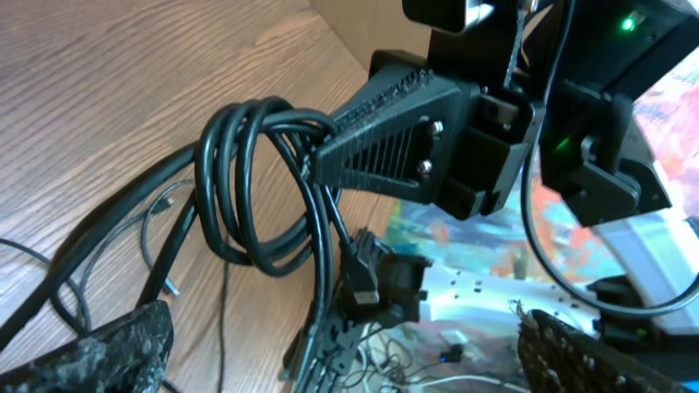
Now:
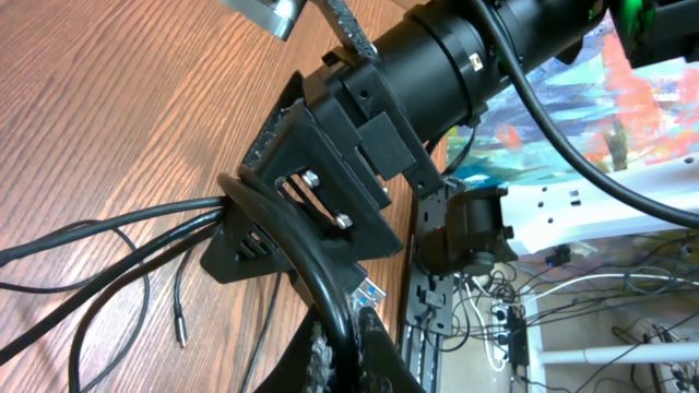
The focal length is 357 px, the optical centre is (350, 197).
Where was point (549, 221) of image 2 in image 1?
[455, 296]
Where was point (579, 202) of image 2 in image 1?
[480, 290]
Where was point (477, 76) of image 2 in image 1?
moved
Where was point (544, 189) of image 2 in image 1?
[458, 272]
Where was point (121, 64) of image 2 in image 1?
[147, 50]
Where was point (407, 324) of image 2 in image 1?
[314, 356]
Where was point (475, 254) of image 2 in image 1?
[391, 305]
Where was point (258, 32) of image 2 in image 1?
[269, 70]
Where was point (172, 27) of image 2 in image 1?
[200, 38]
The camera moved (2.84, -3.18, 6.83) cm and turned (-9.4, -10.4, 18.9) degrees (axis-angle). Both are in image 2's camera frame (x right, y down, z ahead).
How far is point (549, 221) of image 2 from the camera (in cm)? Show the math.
Match in image 1: (455, 296)
Lens distortion: small
With the camera's turn undone = (455, 296) rotated by (9.4, 10.4, -18.9) degrees = (545, 189)
Shift in y = 189 - 221 = -32 px
Pixels from centre = 189 - 197 = -8 px
Depth = (focal length * move down - pixels from centre * move ahead) / shift = (357 * (-3.18) - (-8) * 6.83) / (-32) = (-1135.26 - (-54.64)) / (-32) = -1080.62 / (-32) = 33.8 cm
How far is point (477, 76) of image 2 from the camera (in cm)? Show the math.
Match in image 1: it moved, so can't triangulate
Depth by eye: about 15.8 cm
